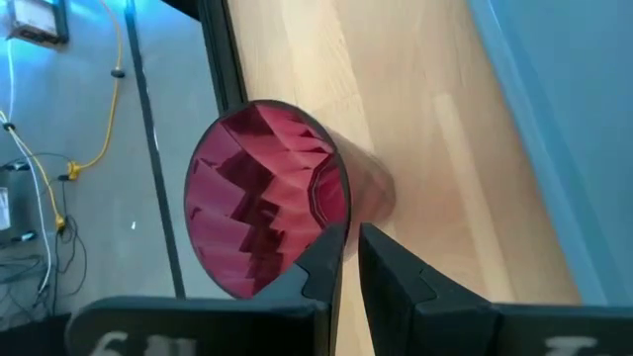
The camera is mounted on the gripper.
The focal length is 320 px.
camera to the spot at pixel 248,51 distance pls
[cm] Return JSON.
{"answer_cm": 29.7}
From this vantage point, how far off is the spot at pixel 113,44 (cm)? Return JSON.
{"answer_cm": 189.9}
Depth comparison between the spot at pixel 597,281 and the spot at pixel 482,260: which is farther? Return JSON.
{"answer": "spot at pixel 482,260"}
